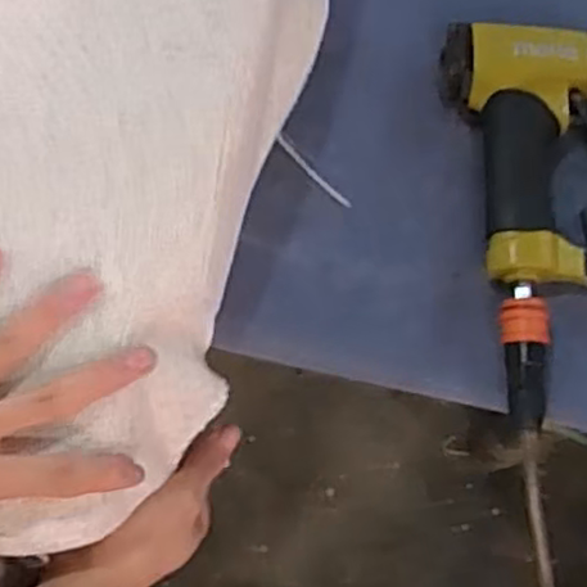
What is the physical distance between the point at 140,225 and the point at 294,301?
11.5 cm

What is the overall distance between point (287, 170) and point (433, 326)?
13.8 cm

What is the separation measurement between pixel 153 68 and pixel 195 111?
1.32 inches

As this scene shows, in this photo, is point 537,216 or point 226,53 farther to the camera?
point 537,216

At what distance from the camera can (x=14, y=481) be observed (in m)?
0.441

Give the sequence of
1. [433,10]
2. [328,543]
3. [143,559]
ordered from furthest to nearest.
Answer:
[328,543]
[433,10]
[143,559]

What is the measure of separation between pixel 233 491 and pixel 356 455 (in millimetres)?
182

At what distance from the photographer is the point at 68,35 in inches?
18.50

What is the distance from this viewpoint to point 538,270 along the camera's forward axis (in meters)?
0.508

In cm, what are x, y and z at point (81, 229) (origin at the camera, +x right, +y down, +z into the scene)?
(-11.4, -3.5, 47.3)

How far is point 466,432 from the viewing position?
125.4 centimetres

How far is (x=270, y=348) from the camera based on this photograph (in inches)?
21.33

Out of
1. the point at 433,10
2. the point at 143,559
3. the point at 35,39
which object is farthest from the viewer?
the point at 433,10

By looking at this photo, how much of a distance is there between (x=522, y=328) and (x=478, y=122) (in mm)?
154

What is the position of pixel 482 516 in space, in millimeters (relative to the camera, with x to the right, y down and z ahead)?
(269, 317, 1240)

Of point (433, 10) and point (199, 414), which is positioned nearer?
point (199, 414)

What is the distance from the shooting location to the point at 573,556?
1.241 m

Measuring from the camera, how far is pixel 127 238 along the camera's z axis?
0.472 meters

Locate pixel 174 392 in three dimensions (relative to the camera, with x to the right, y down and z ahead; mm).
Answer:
(-69, 57, 513)

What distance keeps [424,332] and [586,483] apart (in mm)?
838

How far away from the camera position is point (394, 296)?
1.772 ft

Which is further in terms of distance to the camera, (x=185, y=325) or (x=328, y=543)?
(x=328, y=543)

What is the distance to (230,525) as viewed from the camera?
4.078 feet
